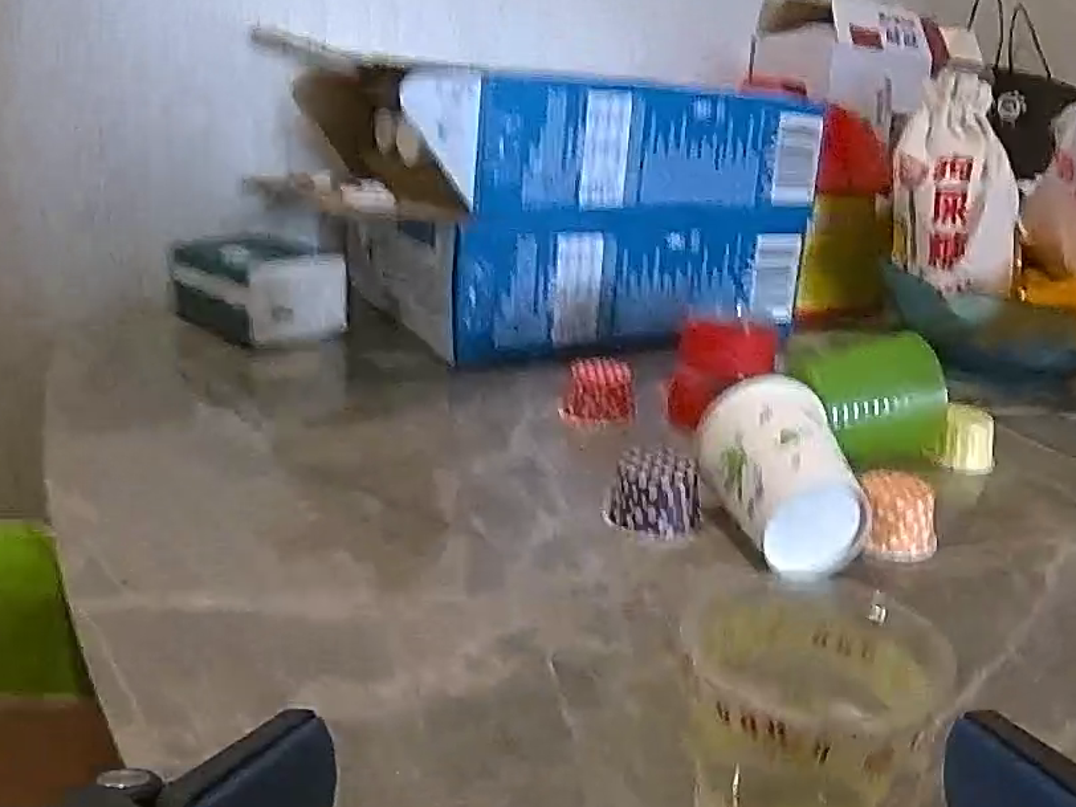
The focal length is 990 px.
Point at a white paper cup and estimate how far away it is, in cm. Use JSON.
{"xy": [766, 448], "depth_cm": 44.8}
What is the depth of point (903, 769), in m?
0.33
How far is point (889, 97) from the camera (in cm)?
98.2
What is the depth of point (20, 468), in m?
0.74
